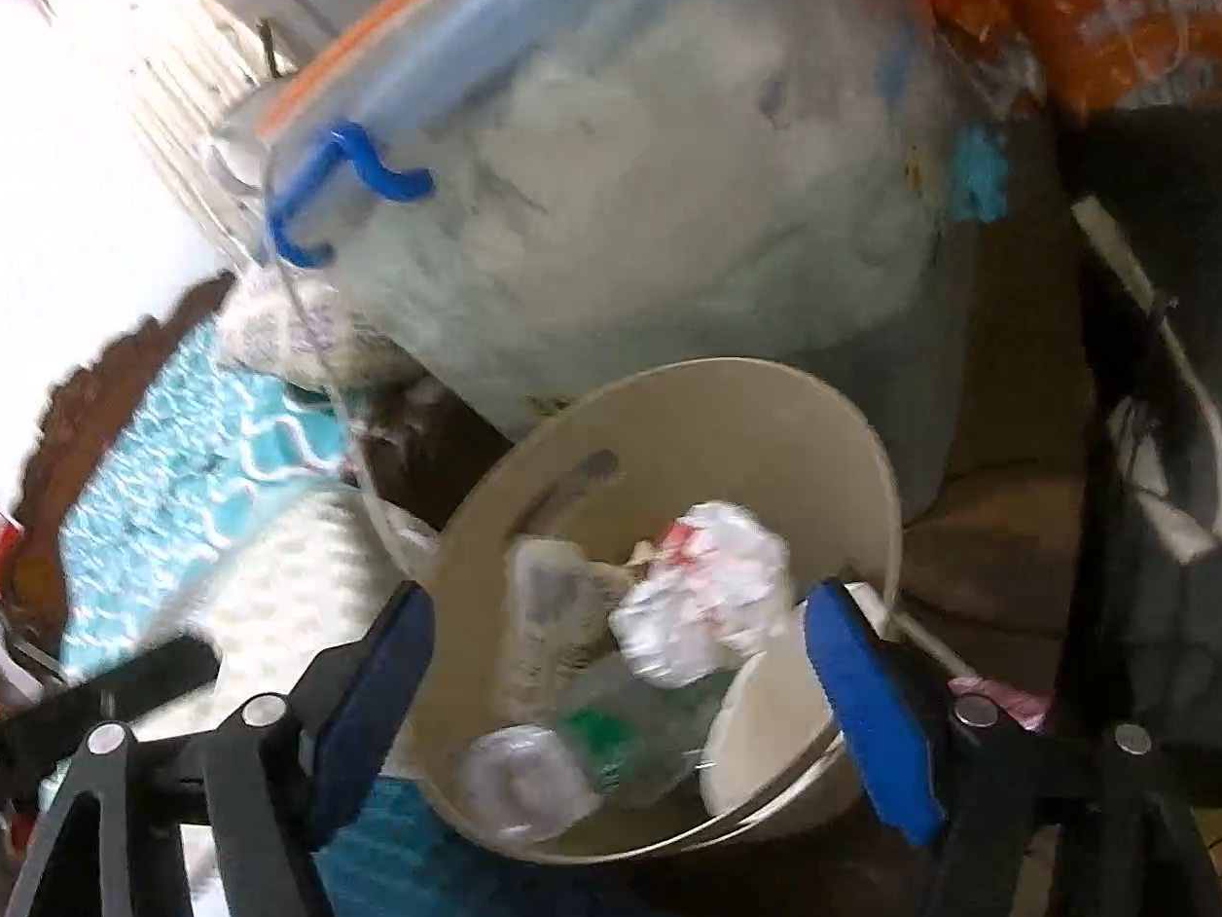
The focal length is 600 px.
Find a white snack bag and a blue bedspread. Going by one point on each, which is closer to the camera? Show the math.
White snack bag: at (707, 605), depth ≈ 18.6 cm
Blue bedspread: at (194, 491), depth ≈ 101.5 cm
Compare the depths: 18.6 < 101.5
Closer: white snack bag
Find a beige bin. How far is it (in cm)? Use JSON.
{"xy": [767, 438], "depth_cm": 25.6}
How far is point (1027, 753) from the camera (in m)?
0.060
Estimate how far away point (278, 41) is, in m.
0.309
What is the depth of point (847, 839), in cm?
26.1
